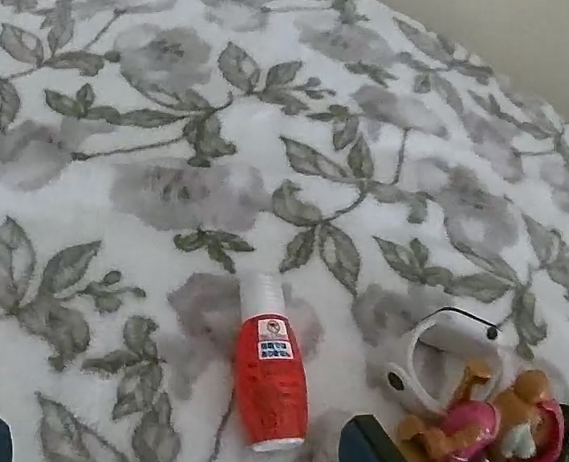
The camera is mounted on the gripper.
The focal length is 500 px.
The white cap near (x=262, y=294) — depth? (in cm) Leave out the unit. 20.4
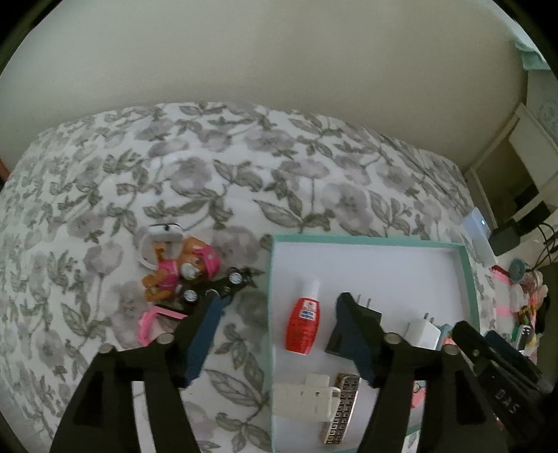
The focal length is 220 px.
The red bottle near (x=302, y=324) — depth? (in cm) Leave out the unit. 17.6
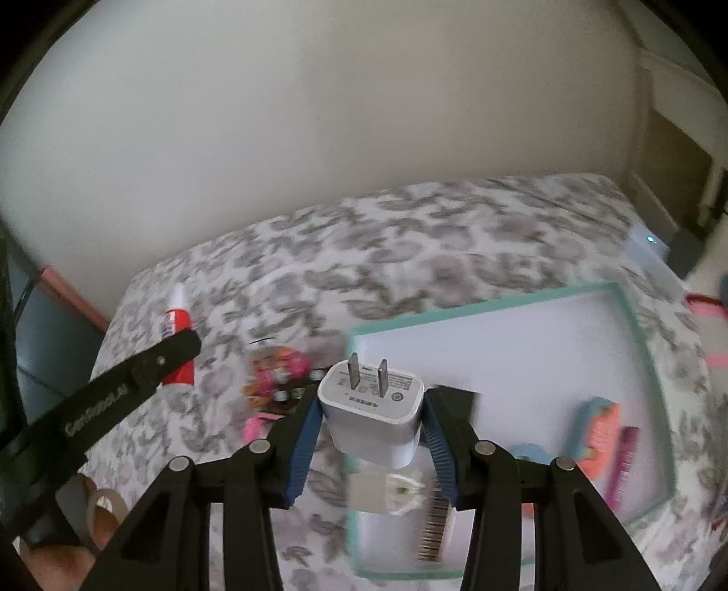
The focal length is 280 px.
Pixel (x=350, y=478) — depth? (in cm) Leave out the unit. 19.4
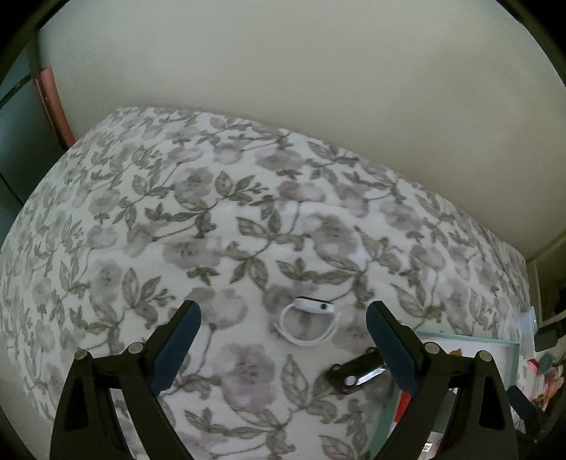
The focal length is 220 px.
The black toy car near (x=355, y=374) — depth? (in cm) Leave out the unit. 16.2
